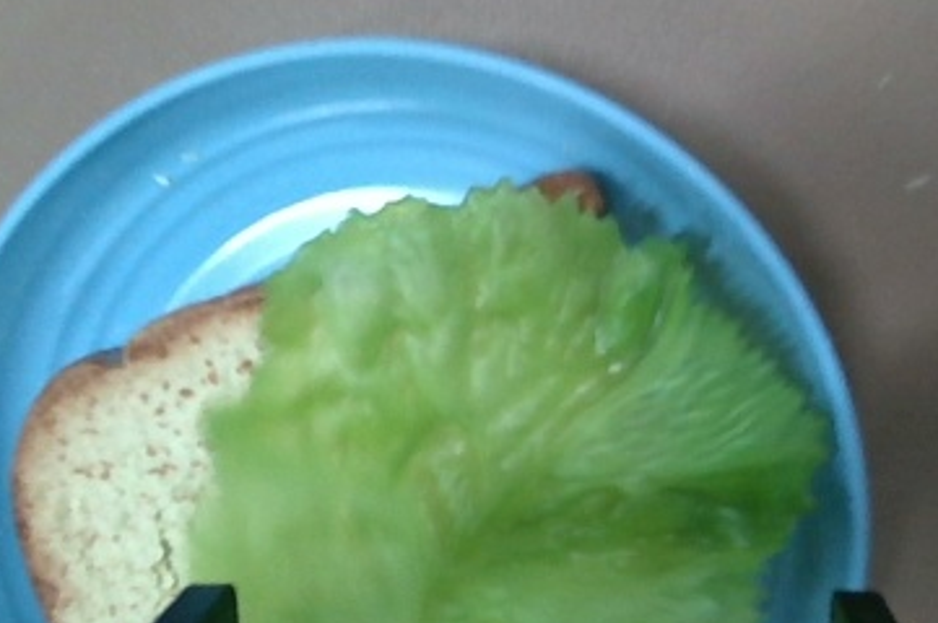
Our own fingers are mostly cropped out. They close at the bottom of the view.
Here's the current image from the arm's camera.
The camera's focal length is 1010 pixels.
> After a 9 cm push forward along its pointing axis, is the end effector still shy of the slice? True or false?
false
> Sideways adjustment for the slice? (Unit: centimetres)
left: 9
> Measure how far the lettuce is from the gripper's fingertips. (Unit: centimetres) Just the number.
3
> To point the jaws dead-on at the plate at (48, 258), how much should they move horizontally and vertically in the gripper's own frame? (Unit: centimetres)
left: 11, up: 5
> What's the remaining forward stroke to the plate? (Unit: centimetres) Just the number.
6
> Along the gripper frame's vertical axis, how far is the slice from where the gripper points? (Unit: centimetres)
up: 1
